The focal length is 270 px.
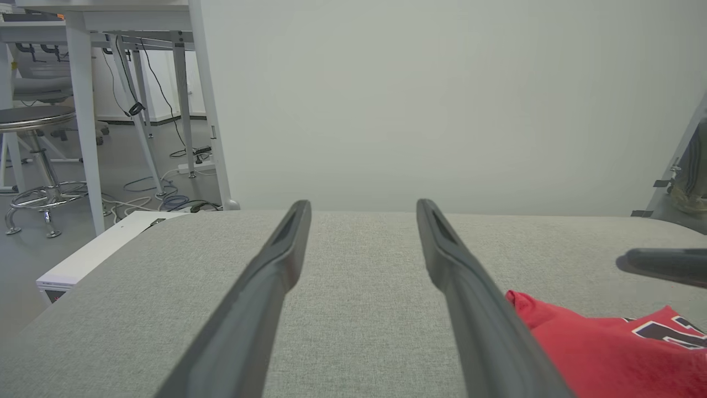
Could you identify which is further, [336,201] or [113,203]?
[113,203]

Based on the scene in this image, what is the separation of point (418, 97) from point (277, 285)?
0.633 m

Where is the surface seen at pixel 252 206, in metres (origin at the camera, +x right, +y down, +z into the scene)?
(-0.294, 0.048, 0.798)

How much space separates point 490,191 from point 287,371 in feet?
2.180

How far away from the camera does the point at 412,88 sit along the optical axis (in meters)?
0.625

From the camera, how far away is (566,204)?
0.721 metres

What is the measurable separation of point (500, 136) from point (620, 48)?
304 millimetres

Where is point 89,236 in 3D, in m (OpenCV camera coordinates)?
(-1.029, 0.183, 1.014)

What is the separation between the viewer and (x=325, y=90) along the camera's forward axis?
2.100 feet

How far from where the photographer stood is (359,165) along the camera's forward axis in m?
0.716

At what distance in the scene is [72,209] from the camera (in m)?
1.201

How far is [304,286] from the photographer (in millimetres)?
322

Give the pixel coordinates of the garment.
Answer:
[596,354]

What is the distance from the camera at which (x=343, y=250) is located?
38.7cm

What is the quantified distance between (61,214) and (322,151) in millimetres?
1333

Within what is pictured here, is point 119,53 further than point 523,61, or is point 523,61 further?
point 119,53

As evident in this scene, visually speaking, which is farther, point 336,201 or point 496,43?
point 336,201

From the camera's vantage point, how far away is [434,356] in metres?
0.248
